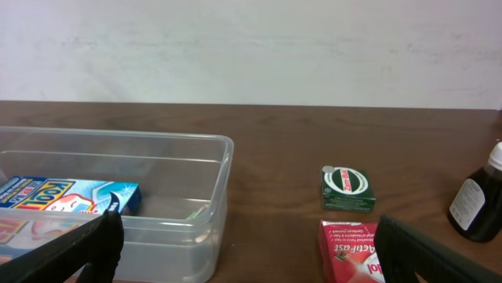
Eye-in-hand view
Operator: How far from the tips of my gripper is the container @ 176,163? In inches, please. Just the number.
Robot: 9.2
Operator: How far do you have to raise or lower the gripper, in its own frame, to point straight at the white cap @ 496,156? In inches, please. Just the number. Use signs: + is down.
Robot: 1.9
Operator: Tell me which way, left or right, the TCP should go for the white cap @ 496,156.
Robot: right
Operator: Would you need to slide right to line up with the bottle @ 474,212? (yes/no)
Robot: yes
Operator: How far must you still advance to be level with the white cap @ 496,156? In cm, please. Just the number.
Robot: 15.4
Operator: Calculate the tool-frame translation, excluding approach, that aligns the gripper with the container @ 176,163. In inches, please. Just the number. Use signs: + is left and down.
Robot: [3.5, 3.3]
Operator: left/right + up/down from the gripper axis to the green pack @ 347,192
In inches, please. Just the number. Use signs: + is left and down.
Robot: [-4.8, 4.7]
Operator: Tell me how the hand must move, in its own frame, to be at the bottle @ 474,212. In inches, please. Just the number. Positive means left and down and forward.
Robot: [-9.6, 4.4, 5.7]
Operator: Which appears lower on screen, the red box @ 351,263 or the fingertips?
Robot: the red box @ 351,263
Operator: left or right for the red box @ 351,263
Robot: right
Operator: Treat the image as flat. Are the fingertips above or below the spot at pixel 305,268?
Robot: above
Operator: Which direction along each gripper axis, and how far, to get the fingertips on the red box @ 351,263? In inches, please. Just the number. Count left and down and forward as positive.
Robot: [-3.6, 4.8, 3.4]
